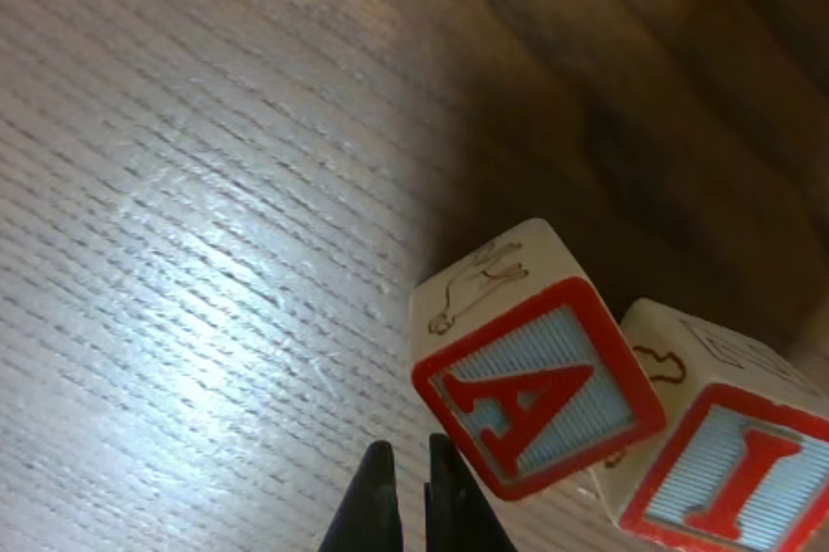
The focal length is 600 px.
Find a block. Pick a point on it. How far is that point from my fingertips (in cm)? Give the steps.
Where the fingertips would meet: at (392, 489), depth ≈ 9.5 cm
Block: at (529, 375), depth ≈ 8.4 cm
Forward = object depth − fingertip depth = 8.4 − 9.5 = -1.1 cm
Right of the fingertips ≈ 1.9 cm
Down from the fingertips ≈ -2.0 cm
Straight-line distance = √(forward² + right² + down²) = √((-1.1)² + 1.9² + (-2.0)²) = 3.0 cm
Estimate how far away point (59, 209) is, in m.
0.111
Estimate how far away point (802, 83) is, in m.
0.098
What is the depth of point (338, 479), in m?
0.130
